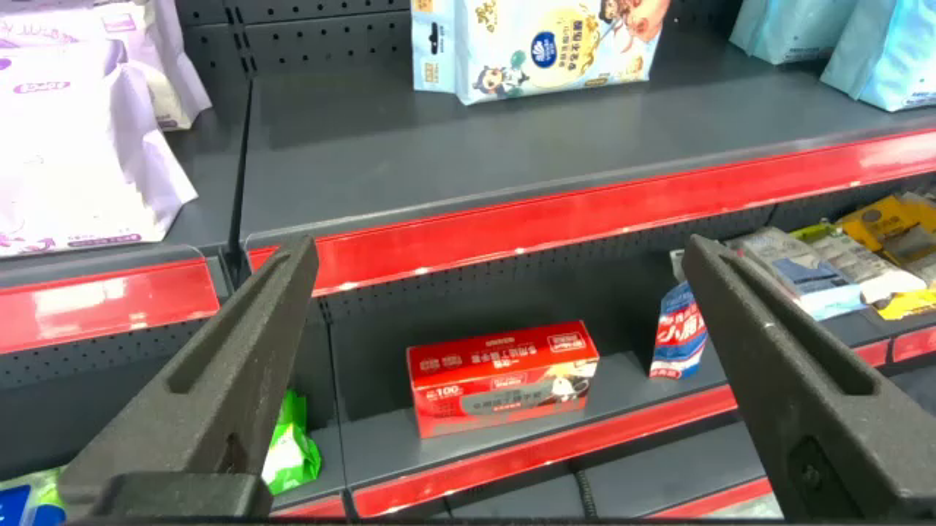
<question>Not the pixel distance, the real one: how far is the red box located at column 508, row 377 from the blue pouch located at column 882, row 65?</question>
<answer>50.1 centimeters</answer>
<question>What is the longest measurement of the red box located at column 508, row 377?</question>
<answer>23.7 centimeters</answer>
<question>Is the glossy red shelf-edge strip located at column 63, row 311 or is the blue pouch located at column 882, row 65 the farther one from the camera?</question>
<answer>the blue pouch</answer>
